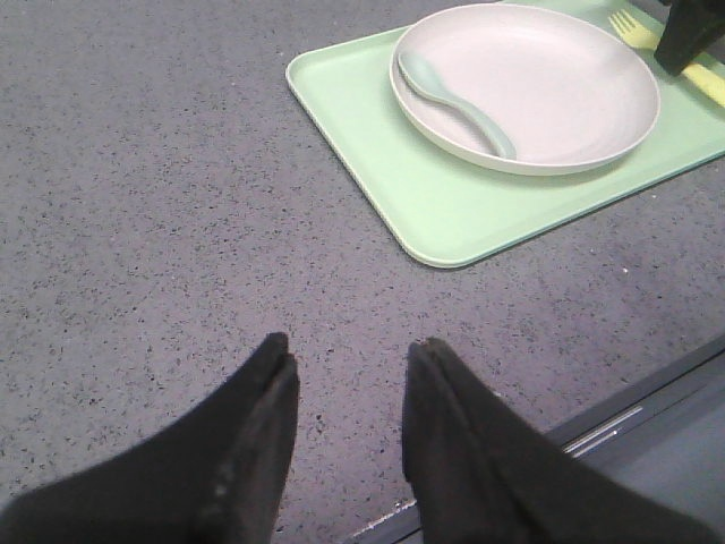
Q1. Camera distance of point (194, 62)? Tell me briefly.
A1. Measured from the camera, point (194, 62) is 52.0 centimetres away.

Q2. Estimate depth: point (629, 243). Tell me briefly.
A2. Point (629, 243) sits 39.7 centimetres from the camera.

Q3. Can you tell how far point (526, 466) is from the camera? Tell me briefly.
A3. From the lens, point (526, 466) is about 7.4 centimetres away.

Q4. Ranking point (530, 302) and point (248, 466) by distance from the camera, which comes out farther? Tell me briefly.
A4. Comparing point (248, 466) and point (530, 302), the more distant object is point (530, 302).

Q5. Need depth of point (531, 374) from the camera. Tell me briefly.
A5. The z-distance from the camera to point (531, 374) is 33.3 centimetres.

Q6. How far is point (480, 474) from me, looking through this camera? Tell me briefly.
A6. Relative to the camera, point (480, 474) sits at a depth of 7.8 centimetres.

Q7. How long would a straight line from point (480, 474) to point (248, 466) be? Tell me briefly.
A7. The actual distance between point (480, 474) and point (248, 466) is close to 3.2 centimetres.

